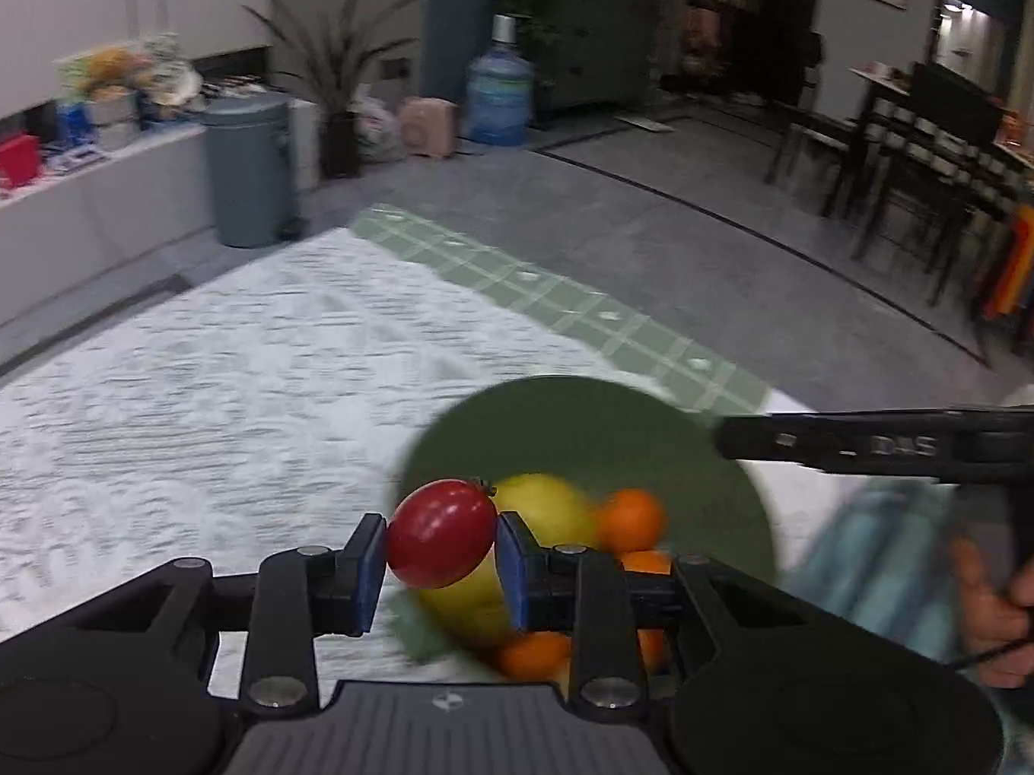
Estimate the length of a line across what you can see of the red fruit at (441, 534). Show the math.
Actual span ≈ 2.9 cm
Edge pixels: (441, 480), (441, 587)
Apparent span = 587 − 480 = 107 px
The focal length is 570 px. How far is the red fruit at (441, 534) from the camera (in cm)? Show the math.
Distance = focal length × actual span / apparent span = 570 × 2.9 / 107 = 15.4 cm
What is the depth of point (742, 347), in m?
1.237
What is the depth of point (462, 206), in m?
1.746
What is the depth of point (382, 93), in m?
2.099
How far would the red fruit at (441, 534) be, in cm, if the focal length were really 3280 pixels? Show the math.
Distance = focal length × actual span / apparent span = 3280 × 2.9 / 107 = 88.9 cm
